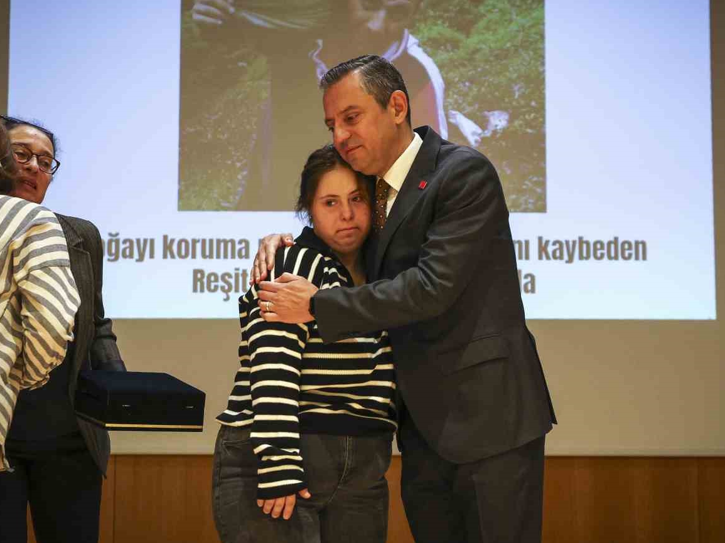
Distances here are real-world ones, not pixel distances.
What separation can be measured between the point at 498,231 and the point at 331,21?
2.18 meters

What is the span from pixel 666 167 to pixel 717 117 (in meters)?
0.33

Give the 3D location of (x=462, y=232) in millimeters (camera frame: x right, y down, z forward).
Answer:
(214, -84, 1935)

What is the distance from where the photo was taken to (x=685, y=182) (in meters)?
3.84

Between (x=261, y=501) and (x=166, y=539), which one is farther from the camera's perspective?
(x=166, y=539)

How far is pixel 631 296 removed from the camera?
12.4 ft

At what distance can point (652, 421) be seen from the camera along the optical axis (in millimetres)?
3812

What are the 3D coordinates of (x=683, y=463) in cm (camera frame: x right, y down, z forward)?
(138, 82, 387)

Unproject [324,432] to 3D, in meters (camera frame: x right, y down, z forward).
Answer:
(-0.07, 0.31, 1.76)

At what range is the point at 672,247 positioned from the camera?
380 centimetres

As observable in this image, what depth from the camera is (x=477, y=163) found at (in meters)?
2.03

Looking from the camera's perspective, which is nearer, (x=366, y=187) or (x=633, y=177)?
(x=366, y=187)

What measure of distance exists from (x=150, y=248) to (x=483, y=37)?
169cm

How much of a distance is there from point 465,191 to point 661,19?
2.39 metres

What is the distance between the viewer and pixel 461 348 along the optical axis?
77.6 inches

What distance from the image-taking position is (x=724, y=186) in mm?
3863

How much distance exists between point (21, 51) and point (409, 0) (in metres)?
1.69

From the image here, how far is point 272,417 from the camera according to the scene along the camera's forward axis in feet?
5.57

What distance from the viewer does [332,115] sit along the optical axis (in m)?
2.05

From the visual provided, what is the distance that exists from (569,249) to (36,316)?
254cm

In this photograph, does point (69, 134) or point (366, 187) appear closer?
point (366, 187)
